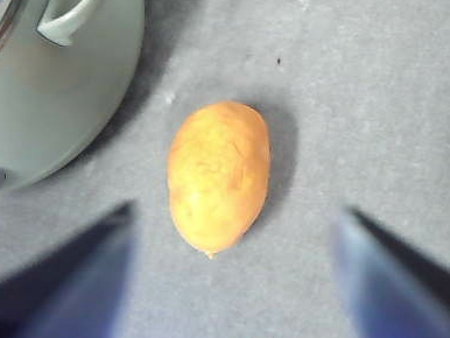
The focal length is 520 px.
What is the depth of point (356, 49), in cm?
35.6
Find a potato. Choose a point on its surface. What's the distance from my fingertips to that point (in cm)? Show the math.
Where the fingertips would meet: at (236, 212), depth ≈ 13.4 cm
Potato: at (218, 176), depth ≈ 30.1 cm
Forward = object depth - fingertip depth = 30.1 - 13.4 = 16.7 cm
Right of the fingertips ≈ -1.0 cm
Down from the fingertips ≈ 1.2 cm
Straight-line distance = √(forward² + right² + down²) = √(16.7² + (-1.0)² + 1.2²) = 16.8 cm
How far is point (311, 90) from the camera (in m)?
0.36
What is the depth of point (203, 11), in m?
0.41
